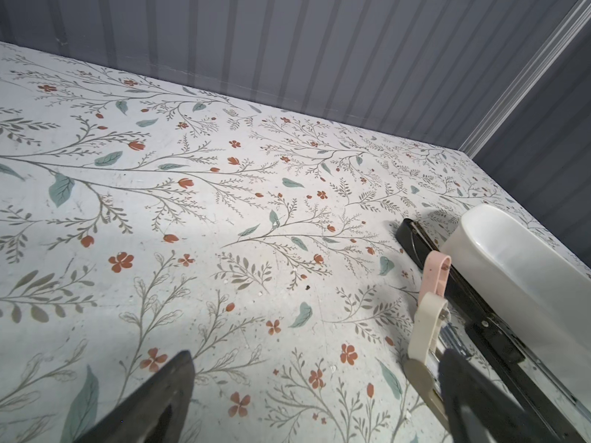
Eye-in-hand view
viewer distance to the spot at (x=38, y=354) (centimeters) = 15.9
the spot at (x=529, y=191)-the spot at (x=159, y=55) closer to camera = spot at (x=159, y=55)
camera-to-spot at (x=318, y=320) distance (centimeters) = 22.4
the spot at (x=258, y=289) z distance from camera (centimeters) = 22.7
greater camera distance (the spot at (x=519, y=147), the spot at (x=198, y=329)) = spot at (x=519, y=147)
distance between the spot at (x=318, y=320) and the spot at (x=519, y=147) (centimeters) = 81.2
